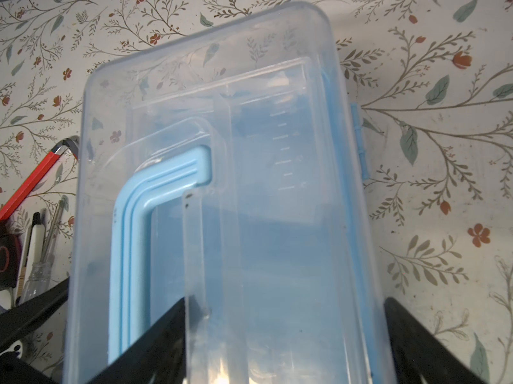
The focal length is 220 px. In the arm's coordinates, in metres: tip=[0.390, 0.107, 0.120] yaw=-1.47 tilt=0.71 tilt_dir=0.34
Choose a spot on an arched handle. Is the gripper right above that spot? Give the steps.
Arched handle: at (132, 239)
Where the gripper would land: (310, 272)
Gap right in the image ≈ -0.073 m
Gap up in the image ≈ 0.028 m
Image right, in the arm's axes = (cos(yaw), sin(yaw)) = (cos(-1.47), sin(-1.47)) = (0.101, -0.995)
Image up, in the arm's axes = (-sin(yaw), cos(yaw)) = (0.995, 0.101)
Move = gap right · image right + gap up · image up = -0.073 · (0.101, -0.995) + 0.028 · (0.995, 0.101) = (0.020, 0.075) m
Goal = tip + move = (0.390, 0.107) + (0.020, 0.075) = (0.410, 0.182) m
Distance to move = √(0.020² + 0.075²) = 0.078 m
Lined up (within 0.02 m)? 0.078 ≥ 0.02, so no
